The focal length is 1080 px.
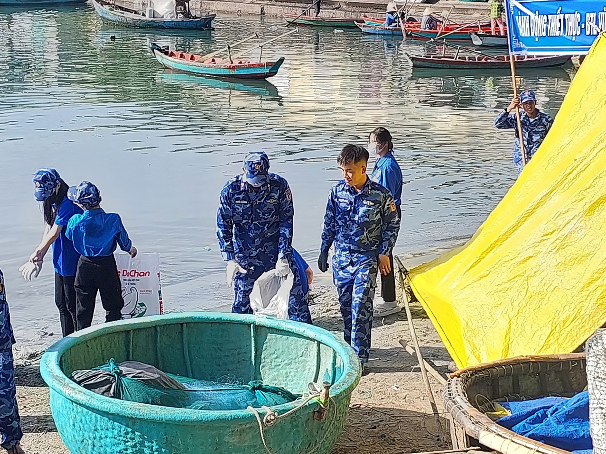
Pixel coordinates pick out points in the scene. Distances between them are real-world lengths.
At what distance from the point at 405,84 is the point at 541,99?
159 inches

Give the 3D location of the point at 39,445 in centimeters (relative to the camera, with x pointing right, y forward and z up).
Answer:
(-176, 716, -146)

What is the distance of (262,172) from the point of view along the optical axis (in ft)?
27.1

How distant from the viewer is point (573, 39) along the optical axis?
8.58 metres

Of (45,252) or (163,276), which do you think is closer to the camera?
(45,252)

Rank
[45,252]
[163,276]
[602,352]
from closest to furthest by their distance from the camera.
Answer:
[602,352], [45,252], [163,276]

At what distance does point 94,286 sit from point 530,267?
3.42m

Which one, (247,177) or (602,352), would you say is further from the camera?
(247,177)

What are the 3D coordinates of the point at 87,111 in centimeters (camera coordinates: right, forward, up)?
(-501, 2498, 269)

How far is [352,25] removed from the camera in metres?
39.7

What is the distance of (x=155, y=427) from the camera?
18.4 ft

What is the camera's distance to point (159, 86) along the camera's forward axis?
2847 cm

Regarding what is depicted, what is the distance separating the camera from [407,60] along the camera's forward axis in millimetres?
33359

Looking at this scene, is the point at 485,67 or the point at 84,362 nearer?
the point at 84,362

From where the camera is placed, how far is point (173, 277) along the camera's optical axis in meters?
12.4

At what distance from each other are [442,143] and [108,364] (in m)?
15.7

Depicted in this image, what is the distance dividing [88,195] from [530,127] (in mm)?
5747

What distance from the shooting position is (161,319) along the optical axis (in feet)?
23.4

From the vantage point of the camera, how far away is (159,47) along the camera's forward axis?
97.8ft

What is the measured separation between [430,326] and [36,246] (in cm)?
617

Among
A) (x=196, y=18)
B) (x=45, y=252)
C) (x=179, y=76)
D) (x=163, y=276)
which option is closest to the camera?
(x=45, y=252)

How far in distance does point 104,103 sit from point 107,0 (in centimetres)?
2034

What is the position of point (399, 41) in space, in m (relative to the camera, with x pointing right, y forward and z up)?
(3.33, 37.02, 6.39)
